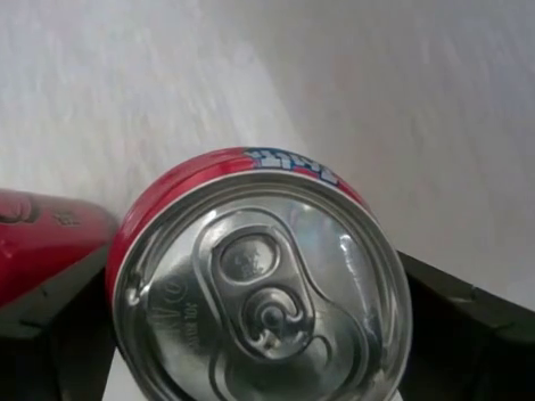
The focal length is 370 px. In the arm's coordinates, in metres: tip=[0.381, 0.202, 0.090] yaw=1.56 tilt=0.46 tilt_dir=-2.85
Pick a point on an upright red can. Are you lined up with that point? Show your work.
Upright red can: at (263, 293)
Spot straight below the gripper: (251, 256)
Error right in the image ≈ 0.004 m
Error up in the image ≈ -0.003 m
Image right, in the arm's axes = (cos(yaw), sin(yaw)) = (cos(1.56), sin(1.56)) = (0.011, 1.000)
Image up, in the arm's axes = (-sin(yaw), cos(yaw)) = (-1.000, 0.011)
Move = error right × image right + error up × image up = 0.004 × (0.011, 1.000) + (-0.003) × (-1.000, 0.011) = (0.003, 0.004) m
Target = tip + move = (0.381, 0.202) + (0.003, 0.004) = (0.384, 0.206) m
Distance to move = √(0.003² + 0.004²) = 0.005 m
Lined up (within 0.02 m)? 0.005 < 0.02, so yes
